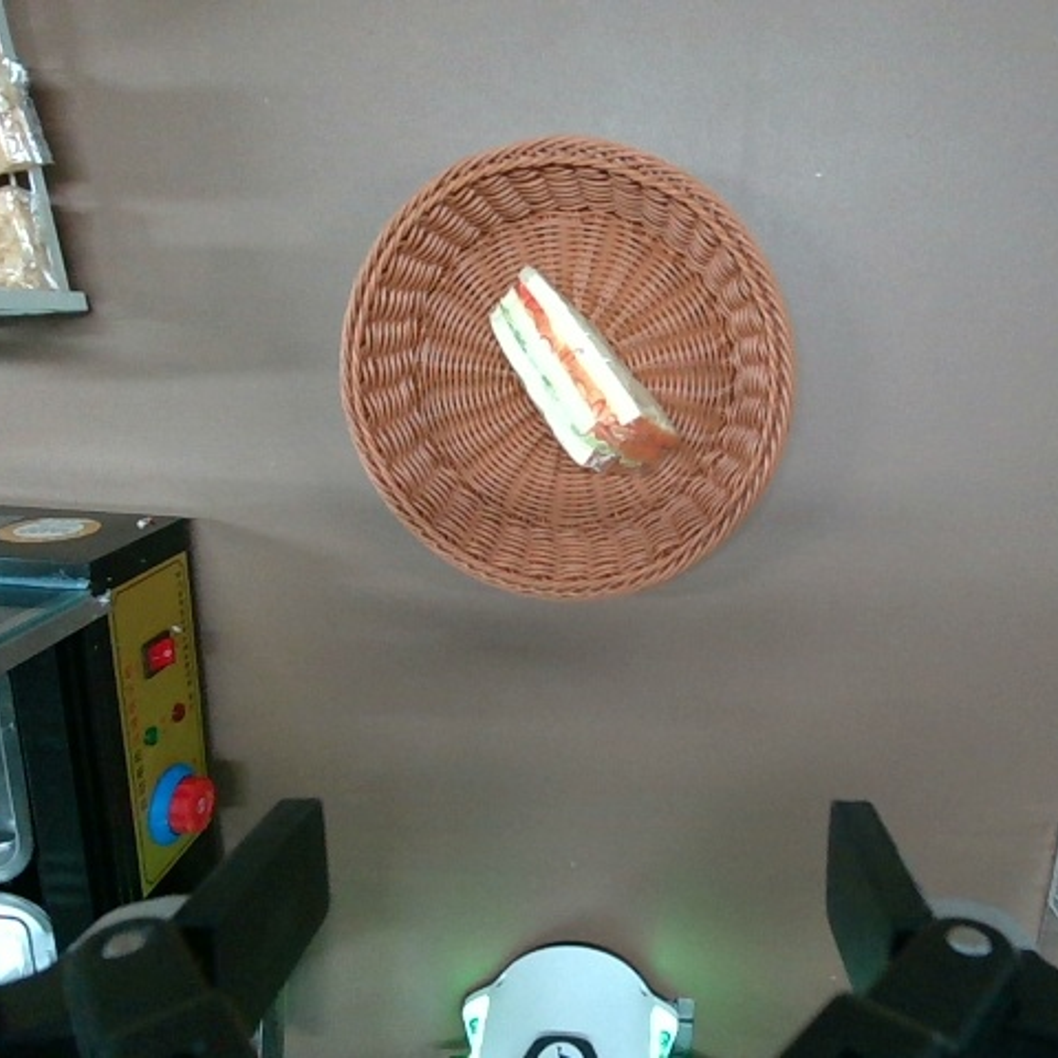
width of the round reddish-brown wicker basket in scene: 28.9 cm
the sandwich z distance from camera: 50.3 cm
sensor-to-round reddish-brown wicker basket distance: 60.1 cm
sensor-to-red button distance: 61.4 cm
